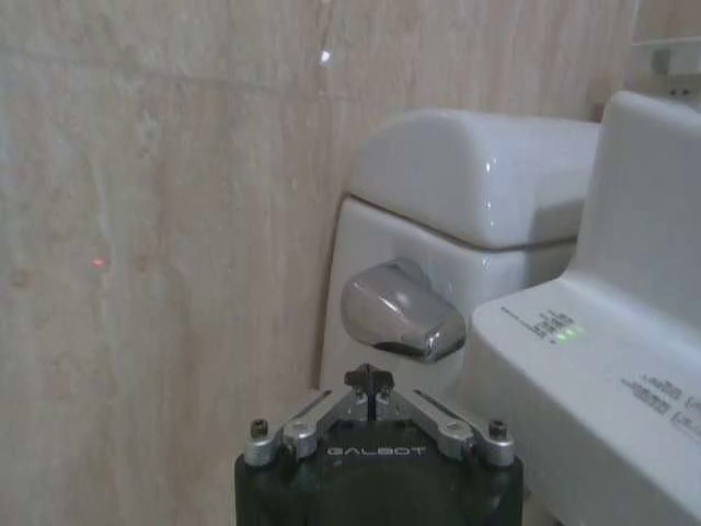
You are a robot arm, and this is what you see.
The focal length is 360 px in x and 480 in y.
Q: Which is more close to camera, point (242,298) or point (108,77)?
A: point (108,77)
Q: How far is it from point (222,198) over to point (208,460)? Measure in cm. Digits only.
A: 16.9
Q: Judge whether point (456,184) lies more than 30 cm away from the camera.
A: no
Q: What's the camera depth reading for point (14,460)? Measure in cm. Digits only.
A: 22.5
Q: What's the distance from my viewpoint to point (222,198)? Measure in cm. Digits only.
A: 27.6
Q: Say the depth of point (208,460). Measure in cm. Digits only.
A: 30.6
